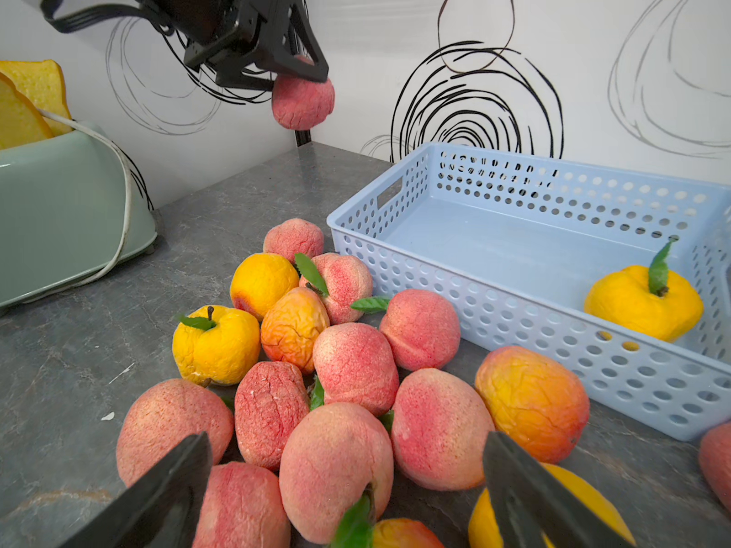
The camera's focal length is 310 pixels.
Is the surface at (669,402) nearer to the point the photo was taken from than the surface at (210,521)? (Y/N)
N
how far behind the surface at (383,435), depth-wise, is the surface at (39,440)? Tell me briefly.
by 6.7 centimetres
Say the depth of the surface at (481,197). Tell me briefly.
Roughly 46.1 centimetres.
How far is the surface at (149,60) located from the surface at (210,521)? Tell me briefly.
About 68.1 centimetres apart.
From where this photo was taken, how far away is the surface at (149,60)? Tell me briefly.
Depth: 52.6 centimetres.
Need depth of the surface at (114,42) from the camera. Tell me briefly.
Roughly 48.3 centimetres.
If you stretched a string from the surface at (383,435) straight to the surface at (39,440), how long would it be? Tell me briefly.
Best guess: 30.3 centimetres.
